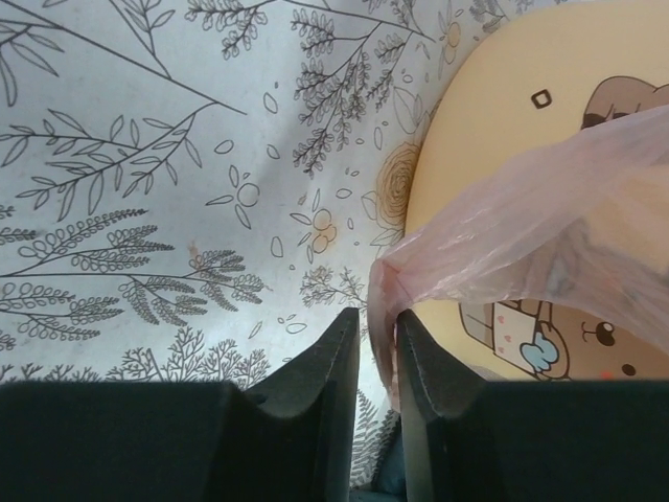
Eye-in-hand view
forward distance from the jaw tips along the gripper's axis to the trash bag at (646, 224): 0.8 cm
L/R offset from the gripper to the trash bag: 7.7 cm to the right
